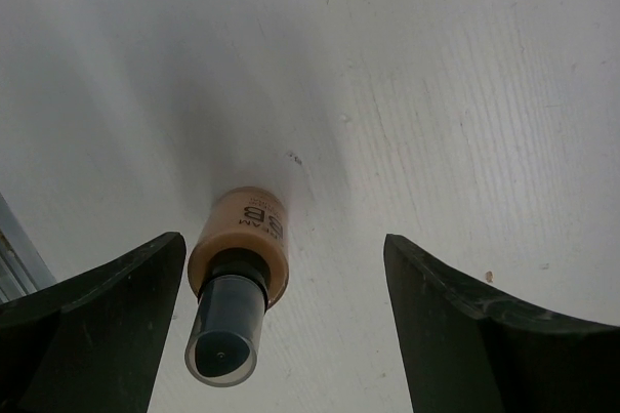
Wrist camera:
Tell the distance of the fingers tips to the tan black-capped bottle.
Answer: 2.0 cm
